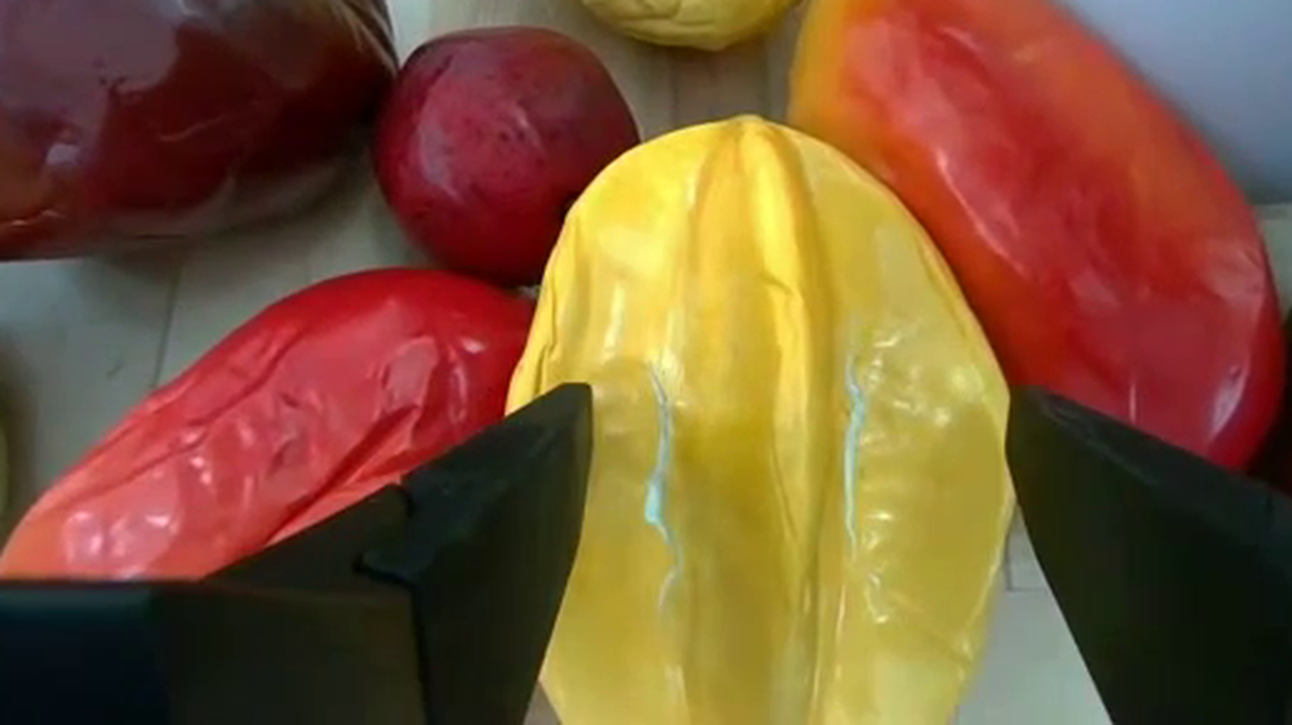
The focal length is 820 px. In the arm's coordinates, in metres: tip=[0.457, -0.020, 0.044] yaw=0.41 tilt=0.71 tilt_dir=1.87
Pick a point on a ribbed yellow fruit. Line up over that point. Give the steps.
Ribbed yellow fruit: at (763, 413)
Going straight down, the gripper lands at: (803, 417)
Offset right in the picture ≈ -0.007 m
Offset up in the picture ≈ 0.000 m
Picture right, in the arm's axes = (cos(yaw), sin(yaw)) = (cos(0.41), sin(0.41)) = (0.917, 0.399)
Picture up, in the arm's axes = (-sin(yaw), cos(yaw)) = (-0.399, 0.917)
Move = offset right × picture right + offset up × picture up = -0.007 × (0.917, 0.399) + 0.000 × (-0.399, 0.917) = (-0.006, -0.003) m
Goal = tip + move = (0.457, -0.020) + (-0.006, -0.003) = (0.451, -0.023) m
Distance to move = √((-0.006)² + (-0.003)²) = 0.007 m
Lined up already (within 0.02 m)? 0.007 < 0.02, so yes
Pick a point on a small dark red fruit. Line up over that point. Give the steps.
Small dark red fruit: at (498, 141)
Going straight down, the gripper lands at: (803, 417)
Offset right in the picture ≈ -0.046 m
Offset up in the picture ≈ 0.046 m
Picture right, in the arm's axes = (cos(yaw), sin(yaw)) = (cos(0.41), sin(0.41)) = (0.917, 0.399)
Picture up, in the arm's axes = (-sin(yaw), cos(yaw)) = (-0.399, 0.917)
Move = offset right × picture right + offset up × picture up = -0.046 × (0.917, 0.399) + 0.046 × (-0.399, 0.917) = (-0.061, 0.024) m
Goal = tip + move = (0.457, -0.020) + (-0.061, 0.024) = (0.396, 0.004) m
Distance to move = √((-0.061)² + 0.024²) = 0.066 m
Lined up already (within 0.02 m)? 0.066 ≥ 0.02, so no
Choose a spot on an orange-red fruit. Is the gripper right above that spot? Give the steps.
Orange-red fruit: at (1040, 176)
Going straight down, the gripper lands at: (803, 417)
Offset right in the picture ≈ 0.040 m
Offset up in the picture ≈ 0.039 m
Picture right, in the arm's axes = (cos(yaw), sin(yaw)) = (cos(0.41), sin(0.41)) = (0.917, 0.399)
Picture up, in the arm's axes = (-sin(yaw), cos(yaw)) = (-0.399, 0.917)
Move = offset right × picture right + offset up × picture up = 0.040 × (0.917, 0.399) + 0.039 × (-0.399, 0.917) = (0.021, 0.052) m
Goal = tip + move = (0.457, -0.020) + (0.021, 0.052) = (0.478, 0.032) m
Distance to move = √(0.021² + 0.052²) = 0.056 m
Lined up (within 0.02 m)? 0.056 ≥ 0.02, so no
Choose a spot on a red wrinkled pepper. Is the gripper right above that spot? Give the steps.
Red wrinkled pepper: at (253, 426)
Going straight down, the gripper lands at: (803, 417)
Offset right in the picture ≈ -0.076 m
Offset up in the picture ≈ -0.001 m
Picture right, in the arm's axes = (cos(yaw), sin(yaw)) = (cos(0.41), sin(0.41)) = (0.917, 0.399)
Picture up, in the arm's axes = (-sin(yaw), cos(yaw)) = (-0.399, 0.917)
Move = offset right × picture right + offset up × picture up = -0.076 × (0.917, 0.399) + (-0.001) × (-0.399, 0.917) = (-0.069, -0.031) m
Goal = tip + move = (0.457, -0.020) + (-0.069, -0.031) = (0.388, -0.051) m
Distance to move = √((-0.069)² + (-0.031)²) = 0.076 m
Lined up (within 0.02 m)? 0.076 ≥ 0.02, so no
